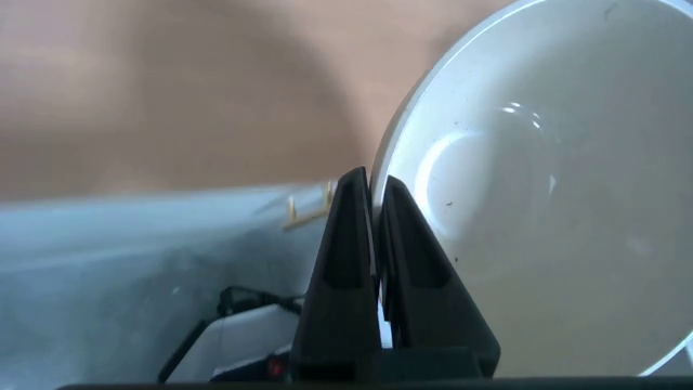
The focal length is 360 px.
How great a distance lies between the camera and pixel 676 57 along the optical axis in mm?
117

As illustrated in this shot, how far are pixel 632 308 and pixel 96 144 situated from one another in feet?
0.769

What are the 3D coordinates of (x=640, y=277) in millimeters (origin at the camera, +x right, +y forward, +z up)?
(119, 141, -33)

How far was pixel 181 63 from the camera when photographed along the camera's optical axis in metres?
0.181

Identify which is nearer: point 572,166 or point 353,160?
point 572,166

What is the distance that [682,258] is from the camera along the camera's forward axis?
13.4cm

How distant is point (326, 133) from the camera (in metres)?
0.220

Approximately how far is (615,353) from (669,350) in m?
0.016

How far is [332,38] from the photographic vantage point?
9.43 inches

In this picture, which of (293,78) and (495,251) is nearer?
(495,251)

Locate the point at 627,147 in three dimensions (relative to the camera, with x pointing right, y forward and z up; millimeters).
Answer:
(114, 141, 20)

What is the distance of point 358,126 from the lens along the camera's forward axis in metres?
0.235

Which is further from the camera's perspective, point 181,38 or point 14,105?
point 181,38

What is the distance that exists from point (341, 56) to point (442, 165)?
12.9cm

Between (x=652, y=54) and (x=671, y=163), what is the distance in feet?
0.142

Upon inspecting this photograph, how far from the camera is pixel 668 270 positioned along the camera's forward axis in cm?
13.6

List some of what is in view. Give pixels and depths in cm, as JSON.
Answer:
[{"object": "bowl", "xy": [552, 185], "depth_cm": 15.7}]

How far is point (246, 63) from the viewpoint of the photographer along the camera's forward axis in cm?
20.1
